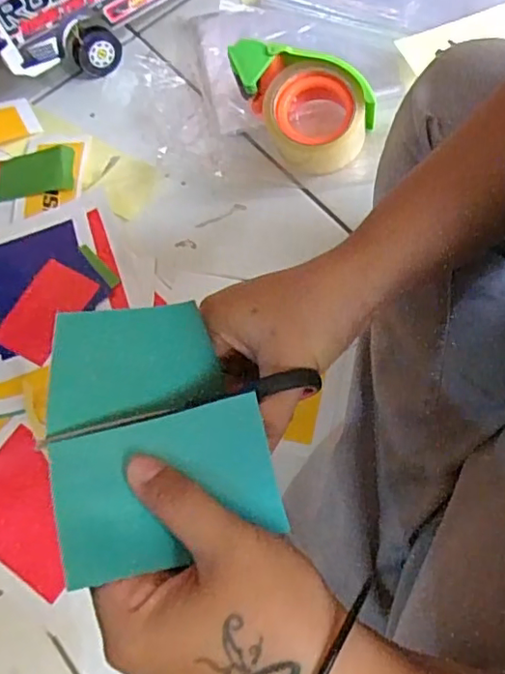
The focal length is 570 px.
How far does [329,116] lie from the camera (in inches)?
22.86

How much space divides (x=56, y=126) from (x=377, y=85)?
0.343 meters

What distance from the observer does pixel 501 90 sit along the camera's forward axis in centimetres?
28.6

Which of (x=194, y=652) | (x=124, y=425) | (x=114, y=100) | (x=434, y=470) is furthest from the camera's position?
(x=114, y=100)

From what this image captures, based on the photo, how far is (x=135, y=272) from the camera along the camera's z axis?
0.566m

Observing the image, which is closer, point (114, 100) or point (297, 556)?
point (297, 556)

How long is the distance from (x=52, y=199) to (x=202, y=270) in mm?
175

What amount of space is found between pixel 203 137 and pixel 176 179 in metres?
0.058

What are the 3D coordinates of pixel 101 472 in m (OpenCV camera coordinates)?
(-0.057, 0.052, 0.242)

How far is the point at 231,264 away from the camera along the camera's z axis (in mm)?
548

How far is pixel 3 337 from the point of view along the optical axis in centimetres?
56.3

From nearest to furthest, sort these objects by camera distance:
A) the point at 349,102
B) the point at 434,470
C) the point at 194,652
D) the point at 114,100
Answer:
the point at 194,652 < the point at 434,470 < the point at 349,102 < the point at 114,100

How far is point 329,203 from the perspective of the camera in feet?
1.809

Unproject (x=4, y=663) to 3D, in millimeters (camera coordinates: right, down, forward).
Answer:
(-177, 240, 475)

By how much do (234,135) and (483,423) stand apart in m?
0.383

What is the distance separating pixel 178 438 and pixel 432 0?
566 mm

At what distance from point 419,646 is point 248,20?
23.83 inches

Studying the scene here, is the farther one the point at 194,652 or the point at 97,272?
the point at 97,272

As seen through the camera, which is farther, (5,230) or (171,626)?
(5,230)

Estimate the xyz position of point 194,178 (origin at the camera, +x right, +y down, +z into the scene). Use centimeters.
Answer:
(-5.3, -16.0, 57.8)

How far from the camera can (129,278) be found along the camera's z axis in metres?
0.566

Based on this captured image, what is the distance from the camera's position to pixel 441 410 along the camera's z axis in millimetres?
360

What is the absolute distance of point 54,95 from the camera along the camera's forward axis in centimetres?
65.7
